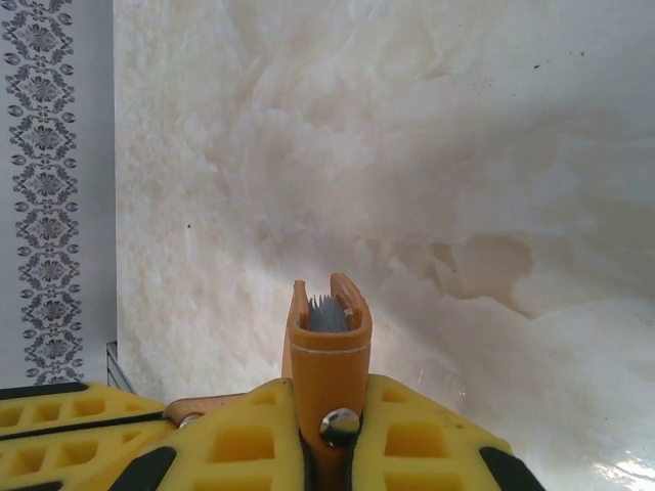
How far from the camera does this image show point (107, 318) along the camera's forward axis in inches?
23.80

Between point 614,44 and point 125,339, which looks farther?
point 125,339

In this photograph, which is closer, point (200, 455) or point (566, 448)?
point (200, 455)

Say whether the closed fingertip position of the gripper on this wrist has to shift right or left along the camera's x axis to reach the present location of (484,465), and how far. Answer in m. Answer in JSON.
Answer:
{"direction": "right", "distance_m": 0.022}

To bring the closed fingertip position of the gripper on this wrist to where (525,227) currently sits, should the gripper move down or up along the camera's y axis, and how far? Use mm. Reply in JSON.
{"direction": "up", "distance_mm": 43}

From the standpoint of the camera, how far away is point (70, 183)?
21.10 inches

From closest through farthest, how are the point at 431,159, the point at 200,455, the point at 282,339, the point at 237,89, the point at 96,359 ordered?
1. the point at 200,455
2. the point at 431,159
3. the point at 282,339
4. the point at 237,89
5. the point at 96,359

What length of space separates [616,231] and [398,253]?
81 millimetres

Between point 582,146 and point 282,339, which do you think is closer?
point 582,146

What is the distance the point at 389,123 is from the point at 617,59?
0.272 feet

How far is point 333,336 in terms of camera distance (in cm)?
6.6

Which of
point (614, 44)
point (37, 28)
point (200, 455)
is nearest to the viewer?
point (200, 455)

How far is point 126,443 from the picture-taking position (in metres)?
0.12

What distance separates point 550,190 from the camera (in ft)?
0.42

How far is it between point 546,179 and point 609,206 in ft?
0.07

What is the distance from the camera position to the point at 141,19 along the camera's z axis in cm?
40.6

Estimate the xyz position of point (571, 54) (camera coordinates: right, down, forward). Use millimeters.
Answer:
(73, -59, 120)

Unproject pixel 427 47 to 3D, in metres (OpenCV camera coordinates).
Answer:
(0.039, -0.080, 0.157)

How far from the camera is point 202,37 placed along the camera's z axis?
305 mm

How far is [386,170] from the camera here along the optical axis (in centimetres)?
17.7

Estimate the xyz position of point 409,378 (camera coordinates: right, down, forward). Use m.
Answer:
(0.036, 0.056, 0.175)

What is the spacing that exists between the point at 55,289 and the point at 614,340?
2.087 ft

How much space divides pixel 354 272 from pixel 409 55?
0.323 ft

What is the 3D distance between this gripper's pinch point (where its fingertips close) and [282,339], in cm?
15.8

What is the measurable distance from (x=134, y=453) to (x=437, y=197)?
5.38 inches

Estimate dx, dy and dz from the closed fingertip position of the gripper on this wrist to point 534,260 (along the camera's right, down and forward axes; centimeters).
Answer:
(6.8, -3.2, 3.9)

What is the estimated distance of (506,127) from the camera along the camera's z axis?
136 mm
